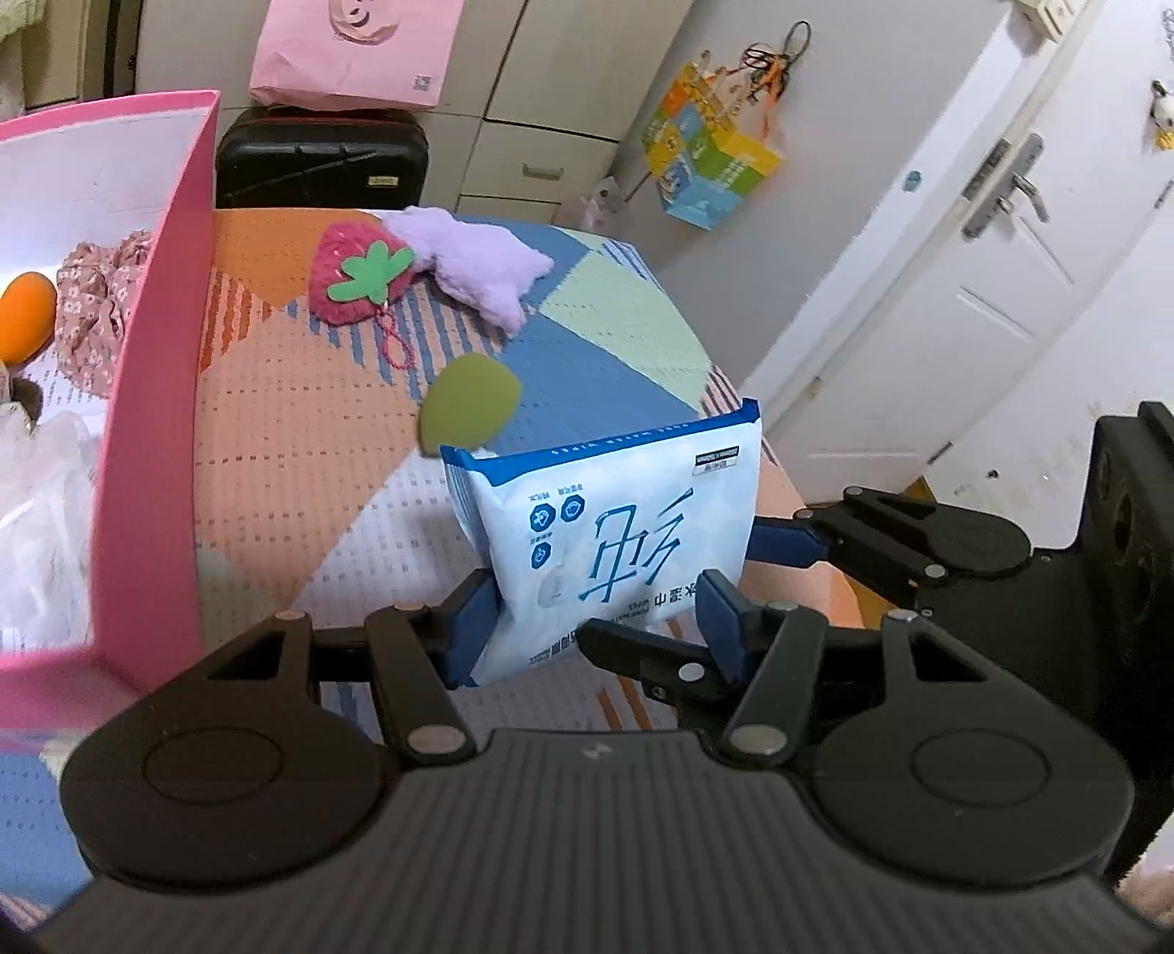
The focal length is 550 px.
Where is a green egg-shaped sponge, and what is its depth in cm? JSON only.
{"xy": [470, 402], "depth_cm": 24.1}
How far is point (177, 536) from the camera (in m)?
0.140
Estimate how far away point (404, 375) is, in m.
0.266
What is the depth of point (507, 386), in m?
0.252
